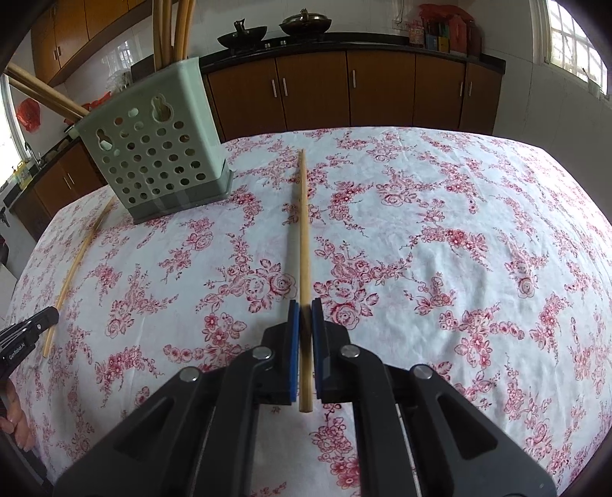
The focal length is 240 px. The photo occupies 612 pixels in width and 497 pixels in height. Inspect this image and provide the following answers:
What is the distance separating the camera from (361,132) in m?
0.290

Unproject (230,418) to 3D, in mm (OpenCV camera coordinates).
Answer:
(-18, 41, 44)

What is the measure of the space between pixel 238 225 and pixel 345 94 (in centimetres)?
123.6

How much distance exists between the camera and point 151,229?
0.675ft

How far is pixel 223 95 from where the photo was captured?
101.2 cm

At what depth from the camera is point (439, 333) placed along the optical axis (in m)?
0.113

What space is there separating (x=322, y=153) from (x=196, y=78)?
16.2cm

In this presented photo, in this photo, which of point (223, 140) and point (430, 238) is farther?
point (223, 140)

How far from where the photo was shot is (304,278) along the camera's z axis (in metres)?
0.139

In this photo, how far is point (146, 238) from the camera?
0.196 meters

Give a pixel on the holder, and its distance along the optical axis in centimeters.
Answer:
(152, 141), 15.6 centimeters

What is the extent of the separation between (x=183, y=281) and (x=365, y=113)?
1351mm

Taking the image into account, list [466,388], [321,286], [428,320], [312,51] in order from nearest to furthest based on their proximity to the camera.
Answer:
[466,388] < [428,320] < [321,286] < [312,51]

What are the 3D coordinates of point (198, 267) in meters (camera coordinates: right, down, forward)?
(-0.080, 0.013, 0.165)

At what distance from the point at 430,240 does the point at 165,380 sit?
0.204 metres

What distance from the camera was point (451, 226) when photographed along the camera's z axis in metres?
0.165

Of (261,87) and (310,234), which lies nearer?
(310,234)

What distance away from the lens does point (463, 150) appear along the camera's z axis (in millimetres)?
254
